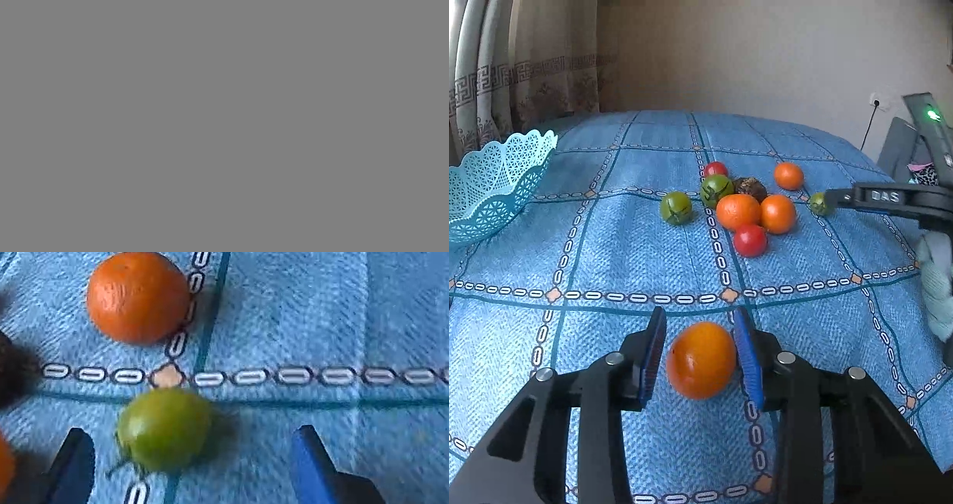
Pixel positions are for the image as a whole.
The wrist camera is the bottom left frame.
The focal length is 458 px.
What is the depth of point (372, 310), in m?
0.173
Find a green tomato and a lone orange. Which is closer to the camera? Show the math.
Green tomato: at (165, 439), depth ≈ 13.6 cm
Lone orange: at (139, 297), depth ≈ 16.8 cm
Compare the depths: 13.6 < 16.8
Closer to the camera: green tomato
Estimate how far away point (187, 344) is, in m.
0.182
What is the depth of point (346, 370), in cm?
15.9
